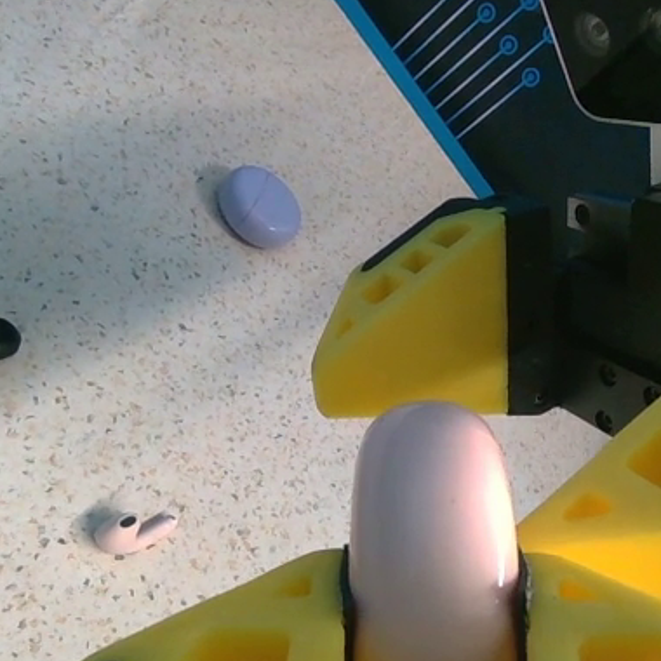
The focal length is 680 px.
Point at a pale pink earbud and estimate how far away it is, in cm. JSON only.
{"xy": [120, 536], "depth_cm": 23.9}
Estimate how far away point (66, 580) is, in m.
0.23
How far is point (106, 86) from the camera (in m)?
0.35
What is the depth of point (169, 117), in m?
0.38
